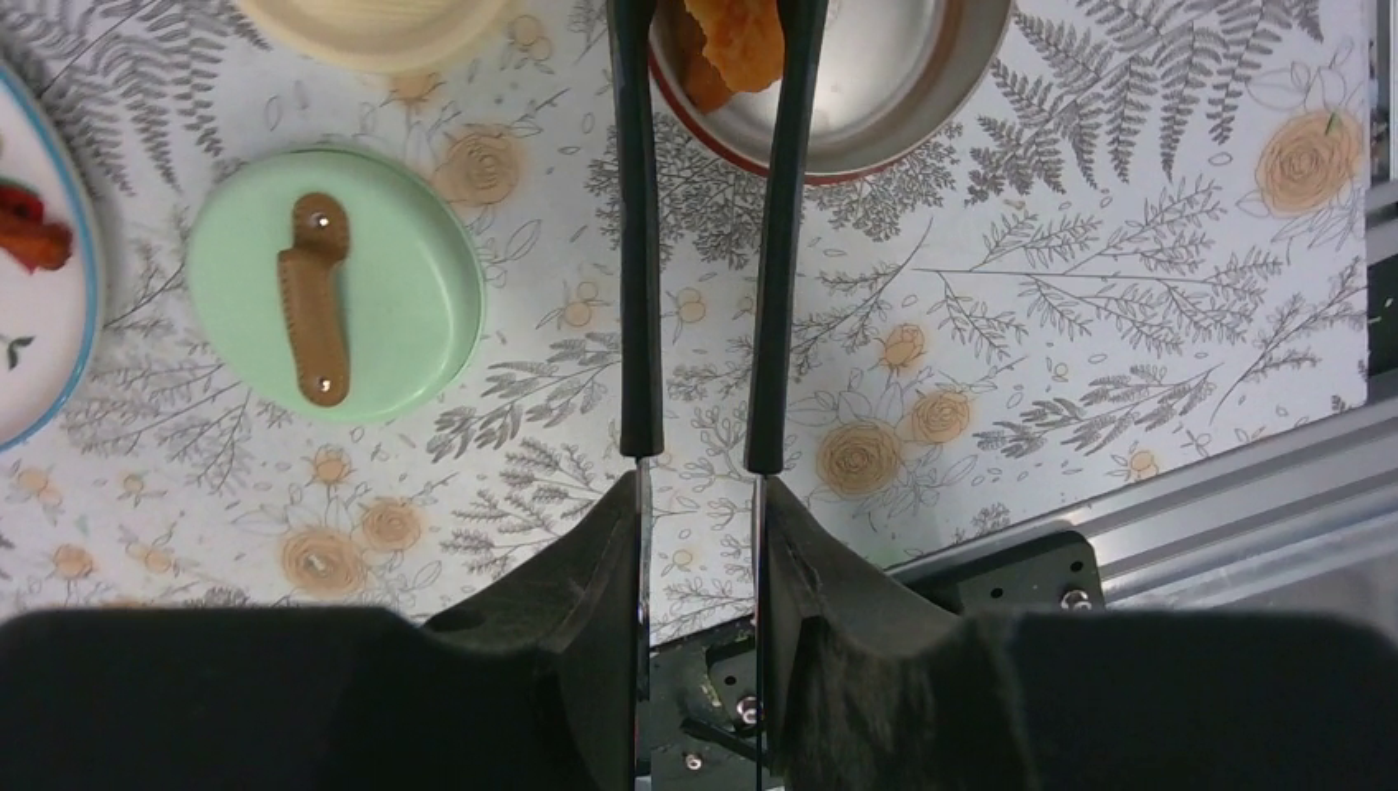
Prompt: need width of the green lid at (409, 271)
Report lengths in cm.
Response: 10.6

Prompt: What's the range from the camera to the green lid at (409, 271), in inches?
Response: 10.4

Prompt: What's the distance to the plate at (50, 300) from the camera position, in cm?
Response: 27.8

